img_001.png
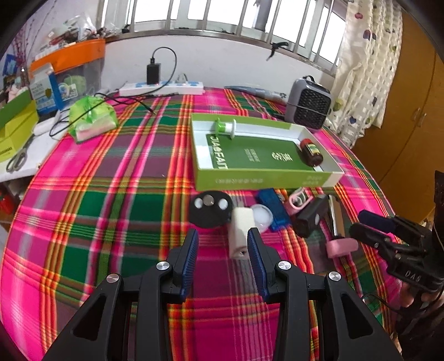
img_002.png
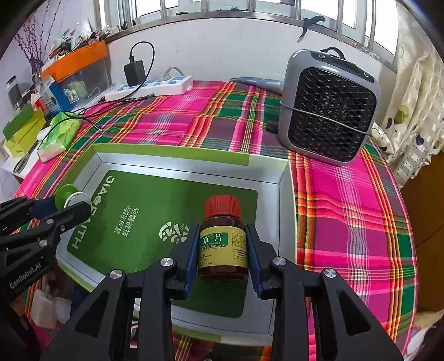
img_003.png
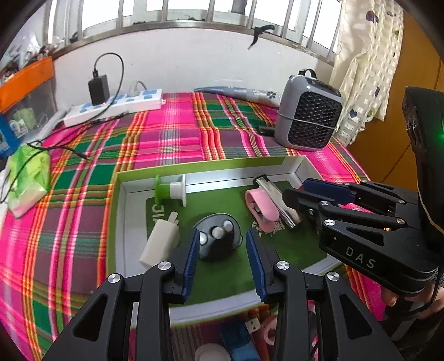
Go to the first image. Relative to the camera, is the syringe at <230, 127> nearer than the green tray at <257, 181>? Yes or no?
no

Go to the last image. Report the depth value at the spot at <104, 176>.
Around 18.9cm.

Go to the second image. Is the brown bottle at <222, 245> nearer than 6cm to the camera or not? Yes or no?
no

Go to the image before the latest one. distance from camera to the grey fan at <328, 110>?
It's 13.8cm away.

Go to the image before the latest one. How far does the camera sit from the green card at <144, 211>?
Looks like 15.1cm.

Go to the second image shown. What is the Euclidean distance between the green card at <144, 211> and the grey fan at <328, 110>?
About 21.1cm apart.

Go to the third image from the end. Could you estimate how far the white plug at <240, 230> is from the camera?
The white plug at <240, 230> sits about 13.9cm away.

